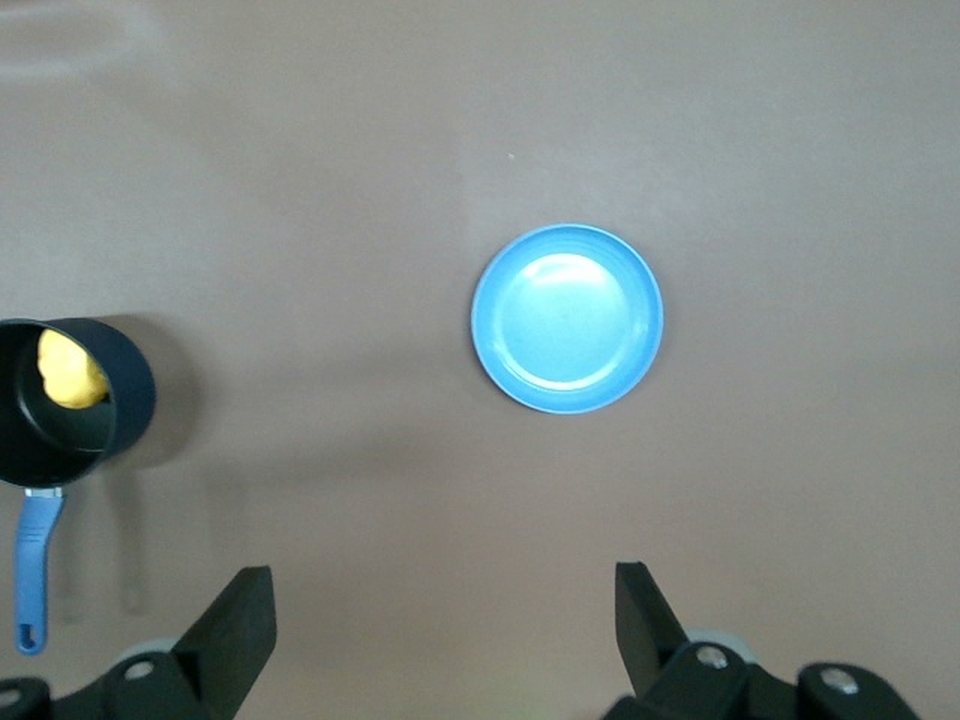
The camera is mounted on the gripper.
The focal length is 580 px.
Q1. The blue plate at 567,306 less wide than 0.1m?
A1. no

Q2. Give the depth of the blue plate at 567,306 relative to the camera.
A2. 24in

